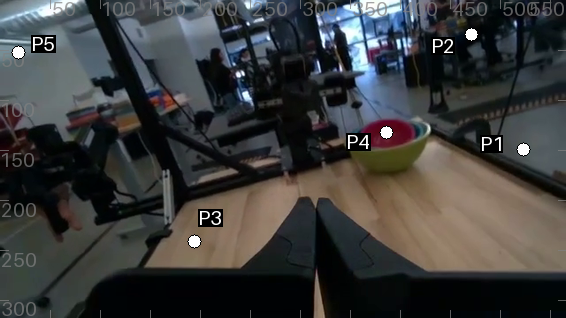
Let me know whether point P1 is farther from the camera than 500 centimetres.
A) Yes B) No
B
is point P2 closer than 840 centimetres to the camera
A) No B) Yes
B
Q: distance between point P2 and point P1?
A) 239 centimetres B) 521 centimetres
A
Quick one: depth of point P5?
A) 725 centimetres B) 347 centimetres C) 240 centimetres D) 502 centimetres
B
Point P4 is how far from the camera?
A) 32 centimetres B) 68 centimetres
B
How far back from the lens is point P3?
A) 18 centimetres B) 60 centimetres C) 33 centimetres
B
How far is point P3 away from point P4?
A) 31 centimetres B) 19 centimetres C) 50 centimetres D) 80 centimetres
C
